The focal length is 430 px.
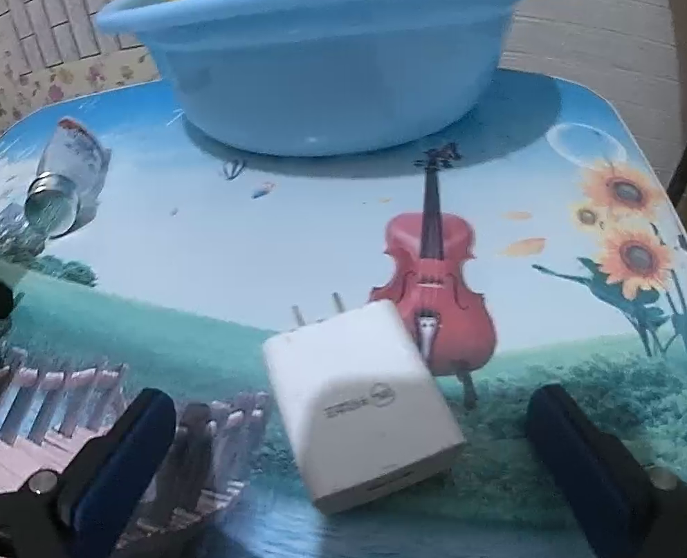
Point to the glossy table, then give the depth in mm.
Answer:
(232, 229), 179 mm

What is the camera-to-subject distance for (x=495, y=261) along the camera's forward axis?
5.99 inches

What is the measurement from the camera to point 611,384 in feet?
0.370

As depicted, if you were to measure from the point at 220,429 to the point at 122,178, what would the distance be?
6.82 inches

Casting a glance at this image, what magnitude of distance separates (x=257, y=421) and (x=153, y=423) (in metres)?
0.035

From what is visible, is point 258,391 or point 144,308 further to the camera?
point 144,308

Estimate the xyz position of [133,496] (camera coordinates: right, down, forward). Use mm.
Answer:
(-47, 49, 78)

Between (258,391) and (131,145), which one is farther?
(131,145)

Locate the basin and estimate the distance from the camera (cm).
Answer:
(328,29), 12.6 cm

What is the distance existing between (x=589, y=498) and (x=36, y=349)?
0.196 metres

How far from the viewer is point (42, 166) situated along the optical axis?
0.180 metres

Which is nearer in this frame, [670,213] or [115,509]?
[115,509]

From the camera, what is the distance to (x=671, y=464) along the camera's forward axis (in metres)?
0.091

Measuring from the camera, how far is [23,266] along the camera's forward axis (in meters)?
0.181

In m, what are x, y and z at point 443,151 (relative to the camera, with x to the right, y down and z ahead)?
(0.050, -0.064, 0.202)

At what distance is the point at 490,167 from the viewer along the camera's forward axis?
7.51 inches

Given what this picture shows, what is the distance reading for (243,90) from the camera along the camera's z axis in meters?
0.159

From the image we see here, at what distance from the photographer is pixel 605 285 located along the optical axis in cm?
13.8

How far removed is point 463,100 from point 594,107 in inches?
4.59
